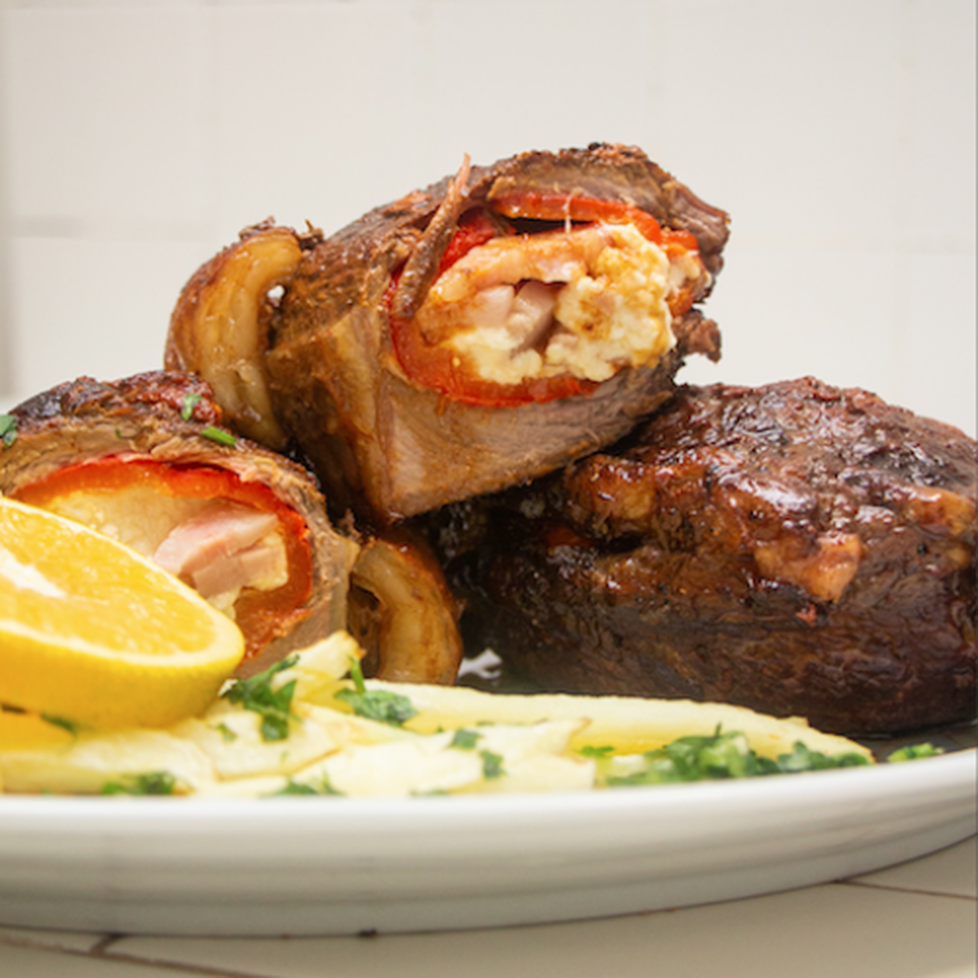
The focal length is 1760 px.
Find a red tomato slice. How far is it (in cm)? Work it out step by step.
Position in the image: (476, 235)
Edge pixels: (413, 380), (636, 208)
Span in the image = sqrt((636 - 413)^2 + (380 - 208)^2) = 282 px
Physical span: about 5.6 cm
Distance = focal length * physical span / span in the image = 1760 * 5.6 / 282 = 35.0 cm
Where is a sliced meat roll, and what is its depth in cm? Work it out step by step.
Position in the image: (472, 325)
Edge pixels: (171, 364), (722, 247)
Span in the image = sqrt((722 - 171)^2 + (364 - 247)^2) = 563 px
Physical span: about 11.3 cm
Distance = focal length * physical span / span in the image = 1760 * 11.3 / 563 = 35.3 cm
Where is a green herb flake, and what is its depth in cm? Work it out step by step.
Position in the image: (266, 699)
Edge pixels: (261, 673), (276, 740)
Span in the image = sqrt((276 - 261)^2 + (740 - 673)^2) = 69 px
Physical span: about 1.1 cm
Distance = focal length * physical span / span in the image = 1760 * 1.1 / 69 = 28.1 cm
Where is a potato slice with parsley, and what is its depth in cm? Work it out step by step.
Position in the image: (617, 720)
Edge pixels: (366, 685), (871, 755)
Span in the image = sqrt((871 - 366)^2 + (755 - 685)^2) = 510 px
Physical span: about 8.4 cm
Distance = focal length * physical span / span in the image = 1760 * 8.4 / 510 = 29.0 cm
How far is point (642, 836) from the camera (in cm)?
25.4
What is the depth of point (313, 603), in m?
0.343
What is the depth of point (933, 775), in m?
0.267
